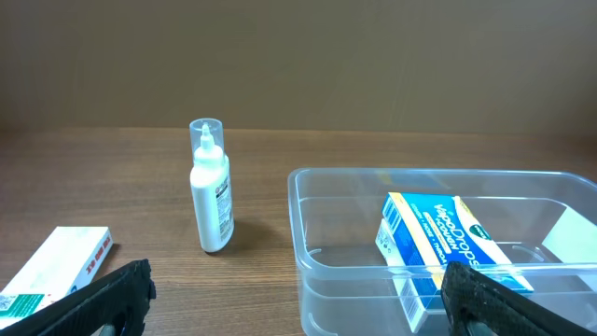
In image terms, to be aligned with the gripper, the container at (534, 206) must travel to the left.
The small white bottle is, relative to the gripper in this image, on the left.
